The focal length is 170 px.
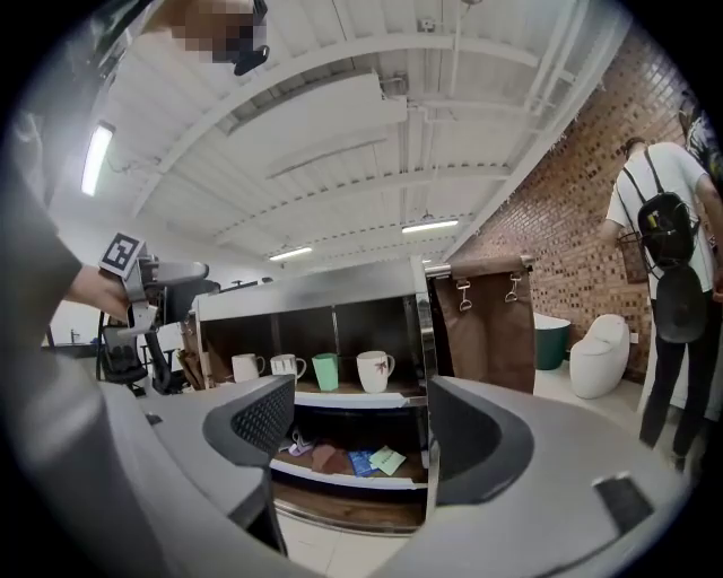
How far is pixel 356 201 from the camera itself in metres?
2.98

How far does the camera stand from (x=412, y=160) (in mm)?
2094

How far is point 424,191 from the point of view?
284.2 cm

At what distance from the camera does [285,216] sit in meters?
2.76

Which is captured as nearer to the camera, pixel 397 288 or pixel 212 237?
pixel 397 288

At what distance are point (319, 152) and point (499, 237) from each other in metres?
3.46

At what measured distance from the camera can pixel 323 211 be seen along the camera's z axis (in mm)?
3150

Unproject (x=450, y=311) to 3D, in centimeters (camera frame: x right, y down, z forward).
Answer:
(19.1, 4.6, 35.3)

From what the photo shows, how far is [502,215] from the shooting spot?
2590mm

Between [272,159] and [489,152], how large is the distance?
3.01 meters

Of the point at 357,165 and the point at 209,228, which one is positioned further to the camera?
the point at 209,228

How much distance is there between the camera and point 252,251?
4080mm

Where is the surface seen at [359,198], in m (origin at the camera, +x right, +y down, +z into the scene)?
(-0.072, -1.687, 2.898)

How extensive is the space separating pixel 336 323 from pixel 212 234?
4.01 m

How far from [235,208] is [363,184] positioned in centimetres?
221.9

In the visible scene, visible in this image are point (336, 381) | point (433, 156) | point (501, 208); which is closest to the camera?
point (336, 381)

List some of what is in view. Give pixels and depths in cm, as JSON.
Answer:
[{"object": "top shelf", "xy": [350, 399], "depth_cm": 37.5}]

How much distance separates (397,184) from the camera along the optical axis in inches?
93.98
